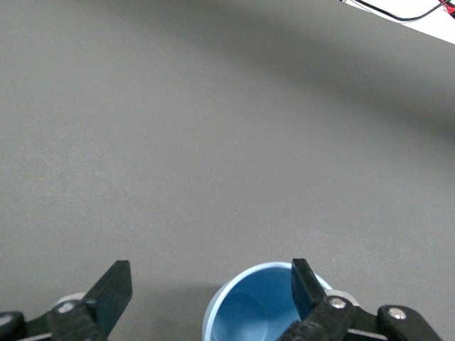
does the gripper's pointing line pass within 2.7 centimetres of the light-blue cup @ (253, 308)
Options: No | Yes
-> No
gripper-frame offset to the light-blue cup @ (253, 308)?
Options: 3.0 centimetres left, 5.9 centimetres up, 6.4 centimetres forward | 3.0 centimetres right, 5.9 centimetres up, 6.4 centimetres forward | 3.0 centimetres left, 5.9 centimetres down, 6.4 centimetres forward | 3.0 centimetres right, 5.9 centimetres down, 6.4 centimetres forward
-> 3.0 centimetres right, 5.9 centimetres down, 6.4 centimetres forward
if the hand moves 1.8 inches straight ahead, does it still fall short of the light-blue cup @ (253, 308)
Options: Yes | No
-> Yes
